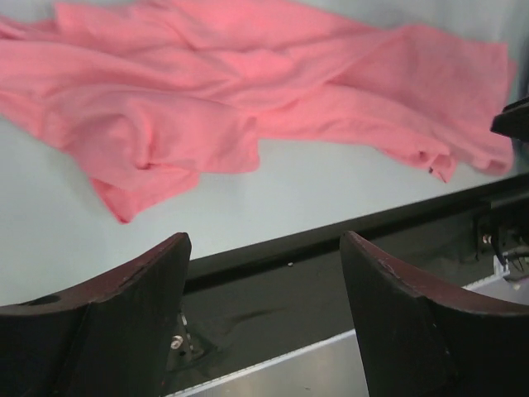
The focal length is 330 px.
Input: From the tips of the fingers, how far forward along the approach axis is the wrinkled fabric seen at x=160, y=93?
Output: 178 mm.
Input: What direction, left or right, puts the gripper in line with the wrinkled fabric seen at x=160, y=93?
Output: Left.
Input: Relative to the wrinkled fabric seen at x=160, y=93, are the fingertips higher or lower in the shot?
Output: Lower.
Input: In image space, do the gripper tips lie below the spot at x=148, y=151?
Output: Yes.
